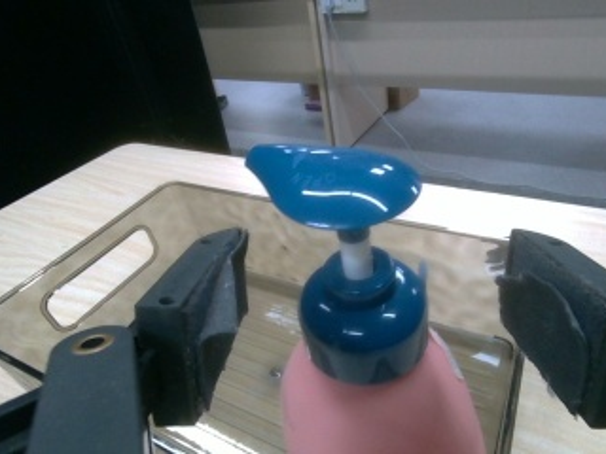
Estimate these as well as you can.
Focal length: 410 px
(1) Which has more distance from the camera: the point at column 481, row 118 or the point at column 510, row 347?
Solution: That's the point at column 481, row 118.
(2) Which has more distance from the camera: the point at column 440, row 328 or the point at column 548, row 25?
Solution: That's the point at column 548, row 25.
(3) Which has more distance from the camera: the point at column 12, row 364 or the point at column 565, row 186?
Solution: That's the point at column 565, row 186.
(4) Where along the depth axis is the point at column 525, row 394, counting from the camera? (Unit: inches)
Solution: The depth is 8.4 in.
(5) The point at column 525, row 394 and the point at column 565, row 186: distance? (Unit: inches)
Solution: Roughly 60.9 in in a straight line.
